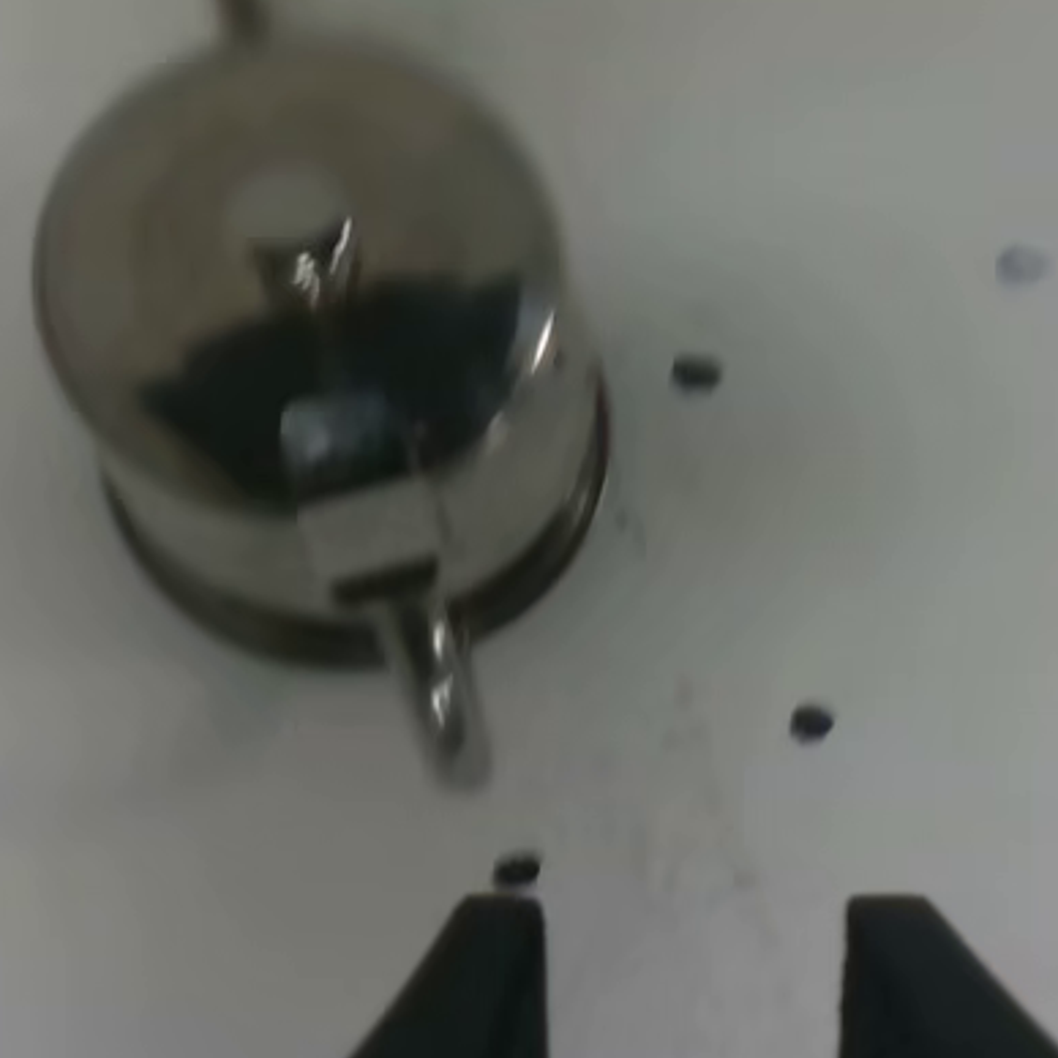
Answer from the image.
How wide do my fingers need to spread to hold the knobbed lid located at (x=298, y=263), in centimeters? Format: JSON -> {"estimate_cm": 7.5}
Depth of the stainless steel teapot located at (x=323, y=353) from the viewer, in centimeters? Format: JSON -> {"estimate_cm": 23.1}
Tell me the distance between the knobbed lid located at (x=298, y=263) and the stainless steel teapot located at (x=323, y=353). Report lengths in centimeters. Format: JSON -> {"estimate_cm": 1.3}
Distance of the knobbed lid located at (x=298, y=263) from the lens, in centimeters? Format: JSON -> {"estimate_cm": 23.2}
